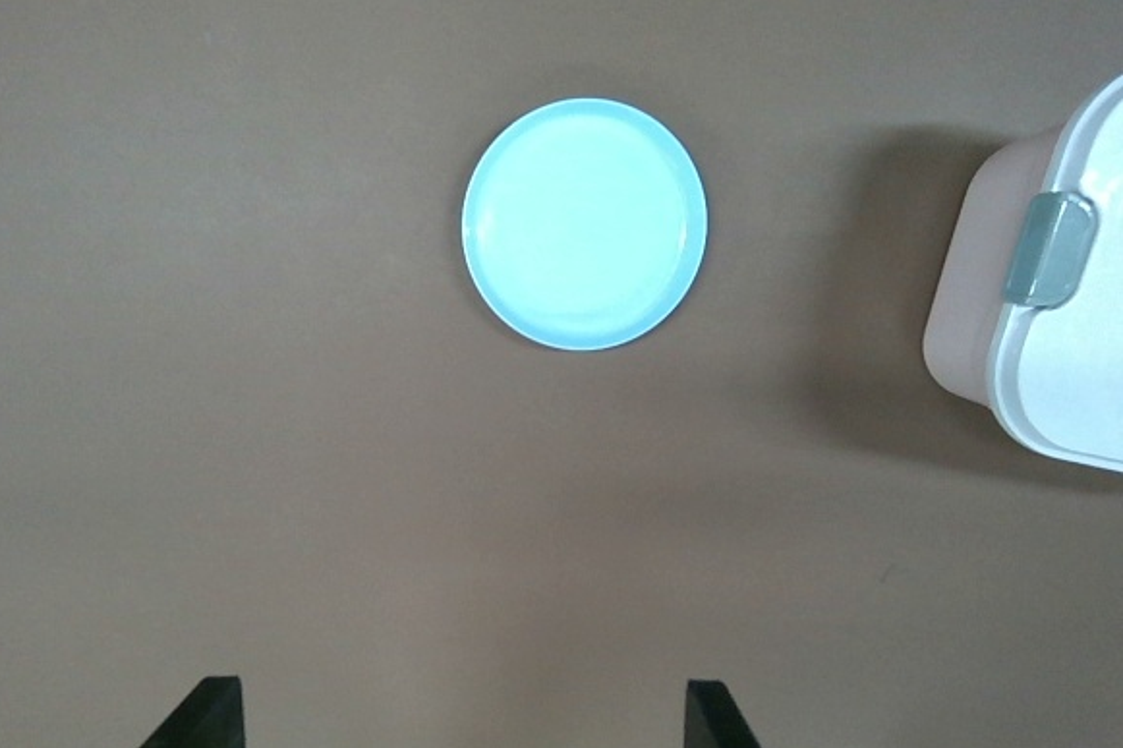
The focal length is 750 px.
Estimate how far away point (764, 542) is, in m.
0.640
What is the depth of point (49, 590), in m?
0.656
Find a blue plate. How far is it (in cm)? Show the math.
Position in the image: (584, 217)
Edge pixels: (496, 312), (672, 136)
Size in pixels = sqrt((672 - 496)^2 + (312 - 136)^2) = 249 px
True size ≈ 18.6 cm
Distance = focal length * true size / size in pixels = 750 * 18.6 / 249 = 56.0 cm
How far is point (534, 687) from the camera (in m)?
0.672
